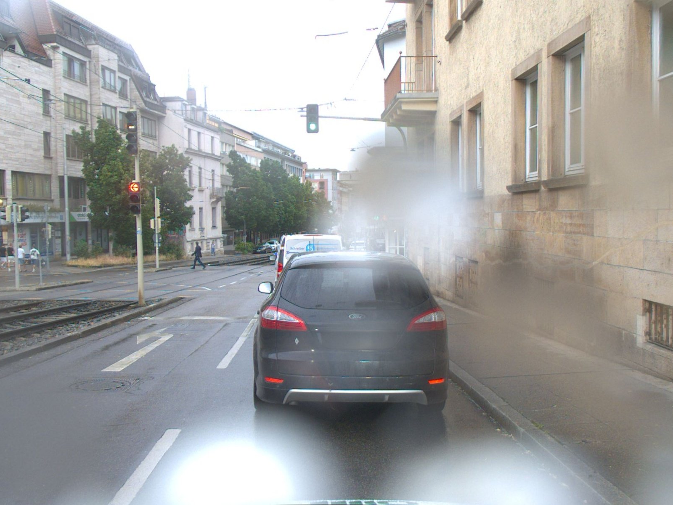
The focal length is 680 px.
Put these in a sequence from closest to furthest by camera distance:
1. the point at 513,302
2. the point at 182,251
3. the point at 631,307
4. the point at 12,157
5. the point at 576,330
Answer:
the point at 631,307 < the point at 576,330 < the point at 513,302 < the point at 12,157 < the point at 182,251

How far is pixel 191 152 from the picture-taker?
72885 mm

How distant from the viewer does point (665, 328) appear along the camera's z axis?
7.18 meters

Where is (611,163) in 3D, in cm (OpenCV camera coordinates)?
(330, -101, 818)

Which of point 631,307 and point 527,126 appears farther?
point 527,126

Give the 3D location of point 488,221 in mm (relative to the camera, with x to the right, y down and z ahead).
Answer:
(3073, -598, 13779)

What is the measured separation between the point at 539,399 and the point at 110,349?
6.73m

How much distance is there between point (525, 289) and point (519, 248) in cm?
74

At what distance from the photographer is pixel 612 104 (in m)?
8.13

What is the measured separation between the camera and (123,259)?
5463 centimetres

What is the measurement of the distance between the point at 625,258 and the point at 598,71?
230 centimetres

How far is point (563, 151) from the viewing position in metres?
10.0

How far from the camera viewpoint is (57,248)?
54058 millimetres

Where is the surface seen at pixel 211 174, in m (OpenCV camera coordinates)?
(-14.71, -8.81, 79.73)

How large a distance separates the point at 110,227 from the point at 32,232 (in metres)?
6.48

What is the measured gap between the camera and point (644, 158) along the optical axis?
754 centimetres

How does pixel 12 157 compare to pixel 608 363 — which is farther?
pixel 12 157

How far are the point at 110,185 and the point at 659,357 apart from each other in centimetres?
5176

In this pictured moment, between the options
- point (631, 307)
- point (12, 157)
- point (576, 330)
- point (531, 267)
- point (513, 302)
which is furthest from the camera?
point (12, 157)

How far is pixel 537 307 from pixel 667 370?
393 cm

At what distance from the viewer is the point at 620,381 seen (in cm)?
693

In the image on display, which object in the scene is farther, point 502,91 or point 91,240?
point 91,240

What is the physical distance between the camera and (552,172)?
1016 cm
